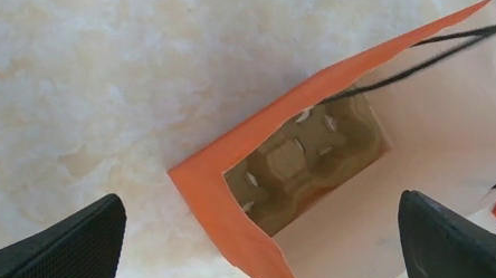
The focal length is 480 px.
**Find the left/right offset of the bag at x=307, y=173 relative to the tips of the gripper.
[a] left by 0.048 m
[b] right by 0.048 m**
b

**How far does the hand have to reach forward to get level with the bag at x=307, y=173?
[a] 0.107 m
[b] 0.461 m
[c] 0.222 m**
c

